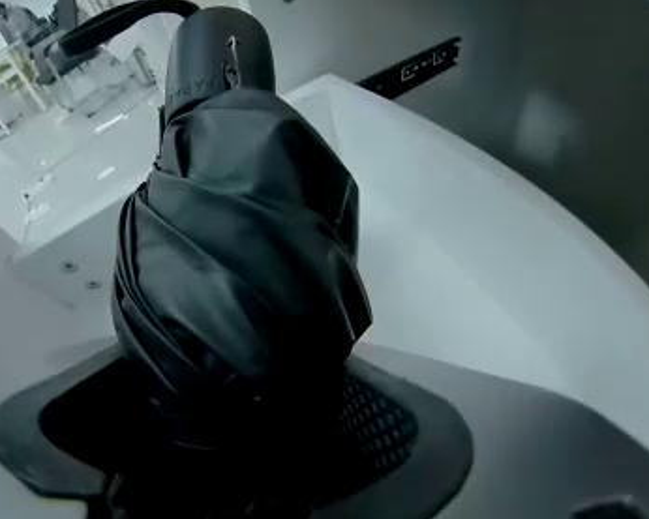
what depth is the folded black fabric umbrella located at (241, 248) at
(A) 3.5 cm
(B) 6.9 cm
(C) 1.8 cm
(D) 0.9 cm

B

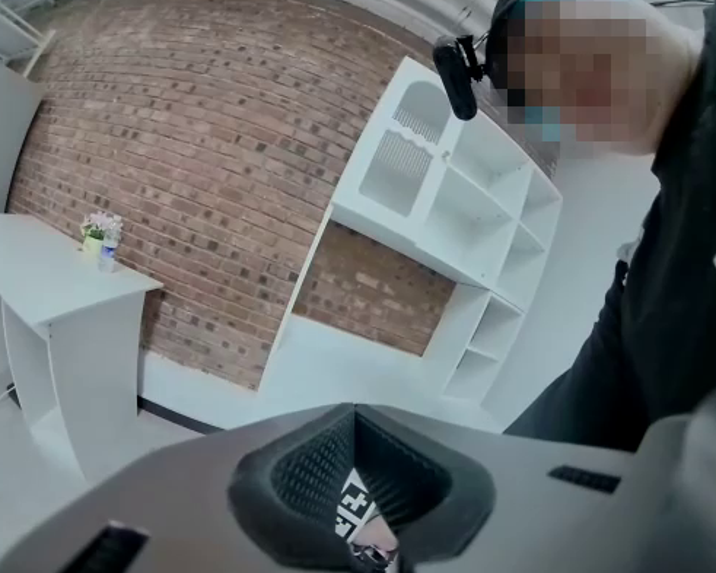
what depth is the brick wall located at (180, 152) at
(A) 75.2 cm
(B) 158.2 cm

A

